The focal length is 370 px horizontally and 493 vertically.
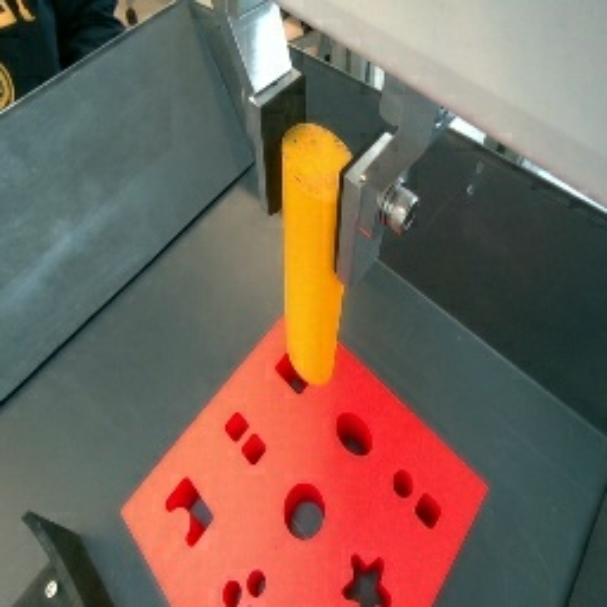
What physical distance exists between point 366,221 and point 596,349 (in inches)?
13.71

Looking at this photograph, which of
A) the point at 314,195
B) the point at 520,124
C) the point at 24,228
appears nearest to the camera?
the point at 520,124

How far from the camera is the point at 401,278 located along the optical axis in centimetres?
47.7

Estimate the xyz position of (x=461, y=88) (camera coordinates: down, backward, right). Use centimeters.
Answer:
(-3.0, -6.7, 3.0)

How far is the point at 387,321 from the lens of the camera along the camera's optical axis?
451 millimetres

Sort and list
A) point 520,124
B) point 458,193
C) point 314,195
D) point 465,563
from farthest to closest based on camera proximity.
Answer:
point 458,193
point 465,563
point 314,195
point 520,124

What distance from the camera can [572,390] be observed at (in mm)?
378

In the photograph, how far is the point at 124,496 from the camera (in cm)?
38.1

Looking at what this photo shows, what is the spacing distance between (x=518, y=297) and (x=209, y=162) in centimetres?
43.2

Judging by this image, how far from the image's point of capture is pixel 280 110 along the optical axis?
0.442 feet

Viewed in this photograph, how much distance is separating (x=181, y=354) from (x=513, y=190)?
0.38 meters

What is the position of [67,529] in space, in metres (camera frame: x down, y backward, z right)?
(0.164, -0.352, -0.220)

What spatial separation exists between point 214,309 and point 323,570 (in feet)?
0.89

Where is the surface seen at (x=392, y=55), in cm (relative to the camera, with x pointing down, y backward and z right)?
(-3.8, -7.5, 2.0)

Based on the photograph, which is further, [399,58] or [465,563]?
[465,563]

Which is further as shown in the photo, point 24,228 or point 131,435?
point 24,228

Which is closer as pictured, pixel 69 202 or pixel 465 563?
pixel 465 563

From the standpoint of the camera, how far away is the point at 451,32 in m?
0.06

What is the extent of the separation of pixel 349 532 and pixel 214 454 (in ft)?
0.43

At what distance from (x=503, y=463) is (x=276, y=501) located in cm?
23.1

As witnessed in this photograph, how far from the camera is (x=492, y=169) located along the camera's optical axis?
1.141ft

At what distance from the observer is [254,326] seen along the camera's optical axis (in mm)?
461

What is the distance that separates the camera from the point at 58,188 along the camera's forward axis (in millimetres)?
469
